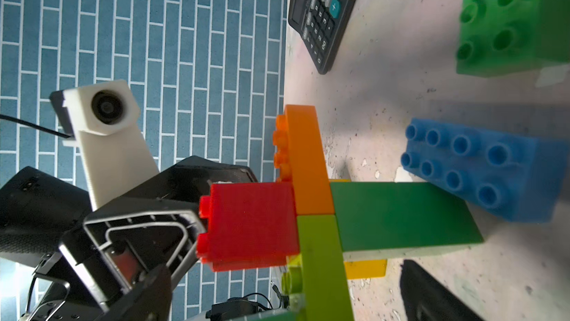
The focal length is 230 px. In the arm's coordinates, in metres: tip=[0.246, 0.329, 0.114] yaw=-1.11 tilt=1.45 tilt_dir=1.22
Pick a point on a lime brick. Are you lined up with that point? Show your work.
Lime brick: at (321, 276)
Going straight down, the gripper lands at: (309, 271)
Gap right in the picture ≈ 0.003 m
Gap up in the picture ≈ -0.001 m
Picture right, in the arm's axes = (cos(yaw), sin(yaw)) = (cos(-1.11), sin(-1.11)) = (0.445, -0.896)
Picture up, in the arm's axes = (-sin(yaw), cos(yaw)) = (0.896, 0.445)
Move = gap right × picture right + gap up × picture up = 0.003 × (0.445, -0.896) + (-0.001) × (0.896, 0.445) = (0.000, -0.003) m
New position = tip + move = (0.246, 0.329) + (0.000, -0.003) = (0.246, 0.326) m
Length of the move = √(0.000² + (-0.003)²) = 0.003 m
Lined up (within 0.02 m)? 0.003 < 0.02, so yes
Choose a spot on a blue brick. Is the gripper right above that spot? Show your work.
Blue brick: at (482, 168)
Going straight down, the gripper lands at: (309, 271)
Gap right in the picture ≈ 0.024 m
Gap up in the picture ≈ 0.039 m
Picture right, in the arm's axes = (cos(yaw), sin(yaw)) = (cos(-1.11), sin(-1.11)) = (0.445, -0.896)
Picture up, in the arm's axes = (-sin(yaw), cos(yaw)) = (0.896, 0.445)
Move = gap right × picture right + gap up × picture up = 0.024 × (0.445, -0.896) + 0.039 × (0.896, 0.445) = (0.046, -0.004) m
New position = tip + move = (0.246, 0.329) + (0.046, -0.004) = (0.292, 0.325) m
Length of the move = √(0.046² + (-0.004)²) = 0.046 m
Lined up (within 0.02 m)? 0.046 ≥ 0.02, so no
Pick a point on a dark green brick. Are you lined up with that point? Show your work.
Dark green brick: at (401, 214)
Going straight down, the gripper lands at: (309, 271)
Gap right in the picture ≈ -0.004 m
Gap up in the picture ≈ 0.022 m
Picture right, in the arm's axes = (cos(yaw), sin(yaw)) = (cos(-1.11), sin(-1.11)) = (0.445, -0.896)
Picture up, in the arm's axes = (-sin(yaw), cos(yaw)) = (0.896, 0.445)
Move = gap right × picture right + gap up × picture up = -0.004 × (0.445, -0.896) + 0.022 × (0.896, 0.445) = (0.018, 0.013) m
New position = tip + move = (0.246, 0.329) + (0.018, 0.013) = (0.264, 0.342) m
Length of the move = √(0.018² + 0.013²) = 0.022 m
Lined up (within 0.02 m)? 0.022 ≥ 0.02, so no
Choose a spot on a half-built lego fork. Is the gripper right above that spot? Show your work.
Half-built lego fork: at (314, 211)
Going straight down, the gripper lands at: (309, 271)
Gap right in the picture ≈ -0.002 m
Gap up in the picture ≈ 0.022 m
Picture right, in the arm's axes = (cos(yaw), sin(yaw)) = (cos(-1.11), sin(-1.11)) = (0.445, -0.896)
Picture up, in the arm's axes = (-sin(yaw), cos(yaw)) = (0.896, 0.445)
Move = gap right × picture right + gap up × picture up = -0.002 × (0.445, -0.896) + 0.022 × (0.896, 0.445) = (0.019, 0.012) m
New position = tip + move = (0.246, 0.329) + (0.019, 0.012) = (0.265, 0.341) m
Length of the move = √(0.019² + 0.012²) = 0.022 m
Lined up (within 0.02 m)? 0.022 ≥ 0.02, so no
